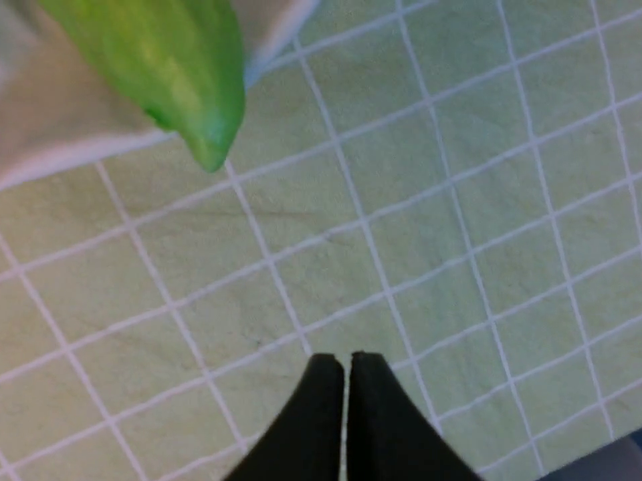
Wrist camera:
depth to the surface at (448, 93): 27.8 centimeters
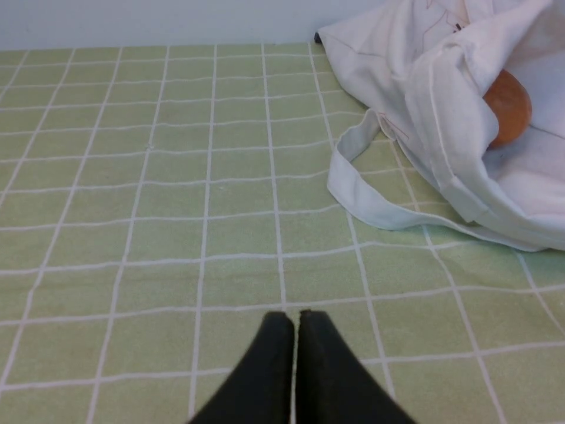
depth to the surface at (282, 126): 43.2 centimeters
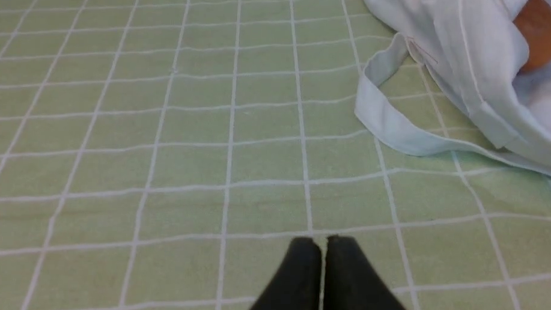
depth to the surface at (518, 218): 28.9 centimeters
